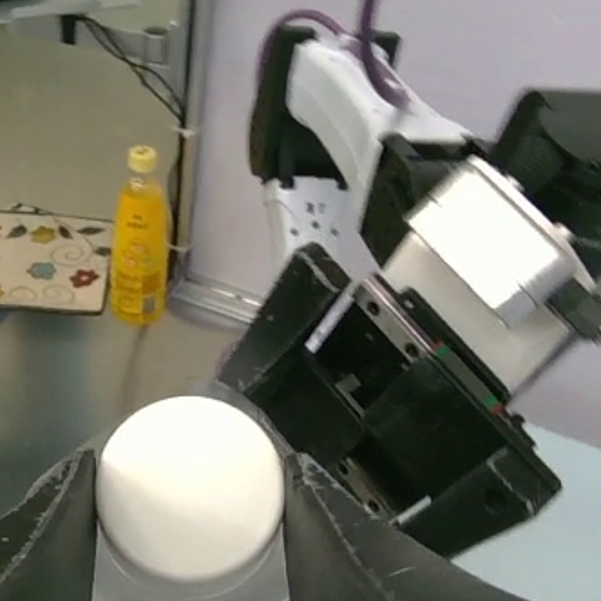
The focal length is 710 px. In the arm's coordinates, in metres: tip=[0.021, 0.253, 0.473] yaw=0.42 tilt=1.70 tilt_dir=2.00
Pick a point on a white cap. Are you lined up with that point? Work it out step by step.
White cap: at (189, 482)
Spot straight below the gripper: (194, 463)
Offset right in the image ≈ -0.001 m
Offset up in the image ≈ -0.013 m
Image right, in the arm's axes = (cos(yaw), sin(yaw)) = (cos(0.42), sin(0.42)) = (0.913, 0.408)
Image up, in the arm's axes = (-sin(yaw), cos(yaw)) = (-0.408, 0.913)
Move = offset right · image right + offset up · image up = -0.001 · (0.913, 0.408) + (-0.013) · (-0.408, 0.913) = (0.004, -0.012) m
Target = tip + move = (0.021, 0.253) + (0.004, -0.012) = (0.025, 0.241) m
Length of the move = √(0.004² + (-0.012)²) = 0.013 m
Lined up (within 0.02 m)? 0.013 < 0.02, so yes
